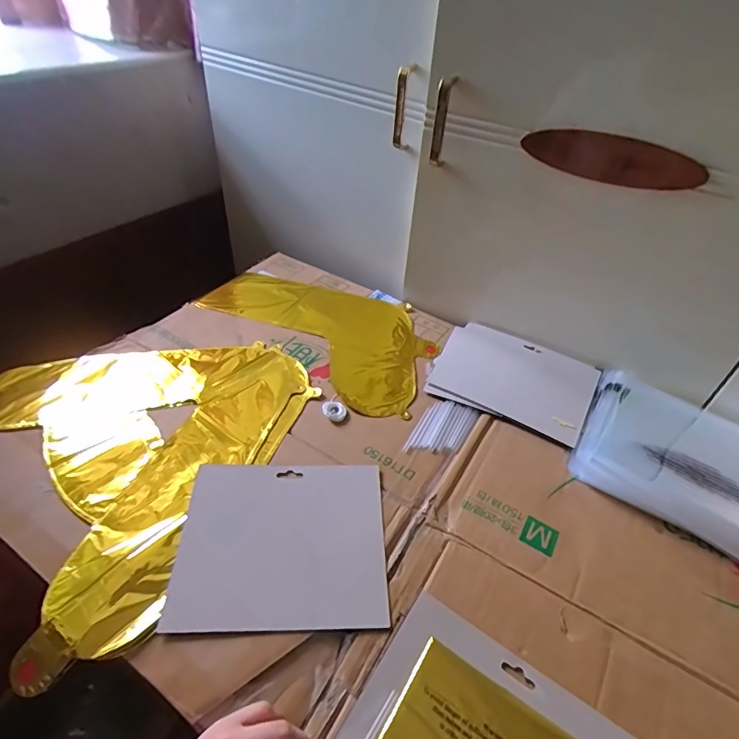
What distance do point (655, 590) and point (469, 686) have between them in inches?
8.13

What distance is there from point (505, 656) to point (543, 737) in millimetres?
57

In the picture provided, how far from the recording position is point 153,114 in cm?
104.5

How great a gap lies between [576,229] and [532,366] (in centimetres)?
23.0

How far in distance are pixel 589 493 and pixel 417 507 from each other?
197 millimetres

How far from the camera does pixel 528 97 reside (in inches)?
24.22

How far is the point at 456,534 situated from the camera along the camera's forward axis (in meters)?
0.472

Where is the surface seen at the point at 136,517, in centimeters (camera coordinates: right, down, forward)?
(-23.3, 14.9, 46.5)

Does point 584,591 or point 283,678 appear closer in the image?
point 283,678

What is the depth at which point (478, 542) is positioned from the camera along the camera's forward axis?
46.7cm

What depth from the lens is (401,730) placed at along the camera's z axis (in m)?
0.350

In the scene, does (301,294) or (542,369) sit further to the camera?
(301,294)

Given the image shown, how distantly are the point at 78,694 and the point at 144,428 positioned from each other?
581 millimetres

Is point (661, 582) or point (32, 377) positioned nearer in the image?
point (661, 582)

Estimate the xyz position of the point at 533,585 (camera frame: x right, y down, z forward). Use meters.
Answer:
(0.154, 0.204, 0.437)

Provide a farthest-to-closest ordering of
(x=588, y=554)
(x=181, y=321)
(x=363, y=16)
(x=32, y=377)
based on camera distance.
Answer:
(x=363, y=16), (x=181, y=321), (x=32, y=377), (x=588, y=554)

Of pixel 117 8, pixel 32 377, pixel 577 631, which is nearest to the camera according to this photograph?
pixel 577 631

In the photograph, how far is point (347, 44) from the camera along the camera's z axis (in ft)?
5.163

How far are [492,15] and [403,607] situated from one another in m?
0.655

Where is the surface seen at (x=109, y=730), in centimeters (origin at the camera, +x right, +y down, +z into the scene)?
(-43.2, 60.0, 77.0)

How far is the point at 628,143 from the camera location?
20.63 inches

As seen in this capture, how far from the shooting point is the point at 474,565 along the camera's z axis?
0.448m

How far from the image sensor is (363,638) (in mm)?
399
